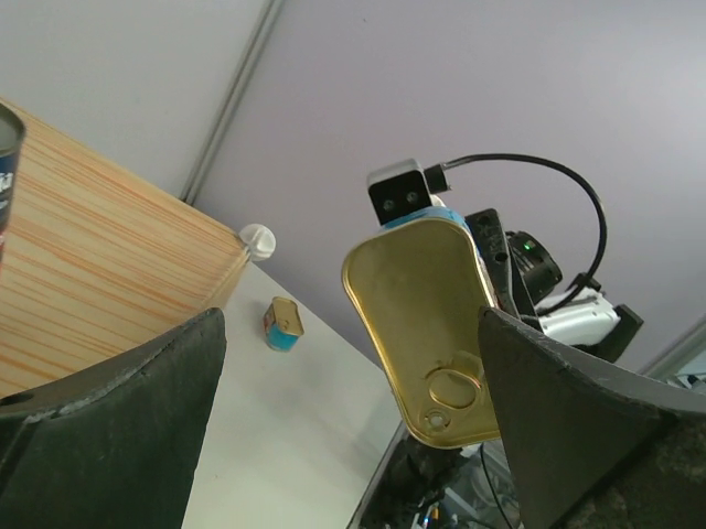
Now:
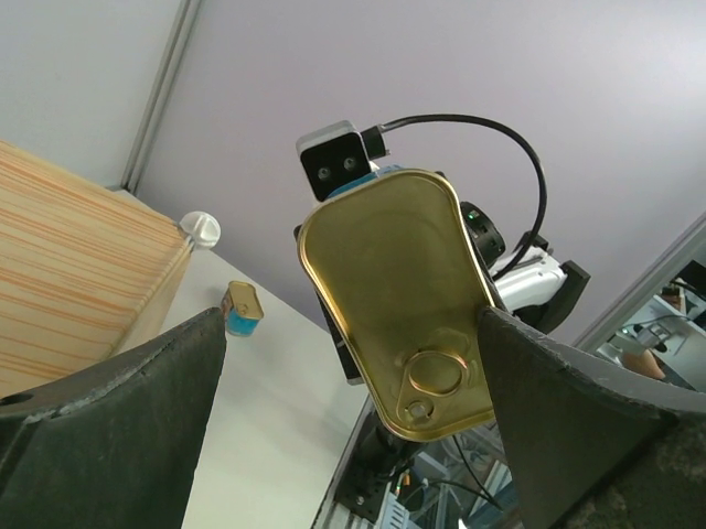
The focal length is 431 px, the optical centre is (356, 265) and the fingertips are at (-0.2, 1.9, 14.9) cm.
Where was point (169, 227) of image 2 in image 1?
[228, 236]
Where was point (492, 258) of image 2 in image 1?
[548, 289]
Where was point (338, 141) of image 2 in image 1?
[402, 177]
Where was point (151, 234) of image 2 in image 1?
[212, 241]
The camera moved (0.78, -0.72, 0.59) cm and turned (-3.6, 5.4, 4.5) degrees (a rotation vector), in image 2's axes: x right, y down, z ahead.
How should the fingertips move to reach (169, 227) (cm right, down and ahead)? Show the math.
Same point in image 1: (228, 236)
Lens distortion: small
With the camera's turn undone = (228, 236) rotated by (3.6, -5.4, -4.5) degrees = (178, 219)
Parallax in x = 178 - 169 = 9 px, too small to triangulate
Depth ≈ 36.0 cm
Right of the camera = (x - centre x) · depth / focal length = (169 - 356) · 36.0 / 431 = -15.6 cm
Down from the camera = (y - centre y) · depth / focal length = (227 - 265) · 36.0 / 431 = -3.2 cm
Offset = (right, down, depth) - fingertips = (-15.6, -3.2, 36.0) - (-0.2, 1.9, 14.9) = (-15.4, -5.1, 21.1) cm
Between the fingers? no
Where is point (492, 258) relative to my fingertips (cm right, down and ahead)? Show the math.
Same point in image 1: (548, 289)
Lens distortion: small
With the camera's turn undone = (548, 289) rotated by (3.6, -5.4, -4.5) degrees = (501, 249)
Parallax in x = 501 - 492 = 9 px, too small to triangulate
Depth ≈ 34.6 cm
Right of the camera = (x - centre x) · depth / focal length = (492 - 356) · 34.6 / 431 = 10.9 cm
Down from the camera = (y - centre y) · depth / focal length = (258 - 265) · 34.6 / 431 = -0.6 cm
Offset = (right, down, depth) - fingertips = (10.9, -0.6, 34.6) - (-0.2, 1.9, 14.9) = (11.1, -2.5, 19.7) cm
Between the fingers? no
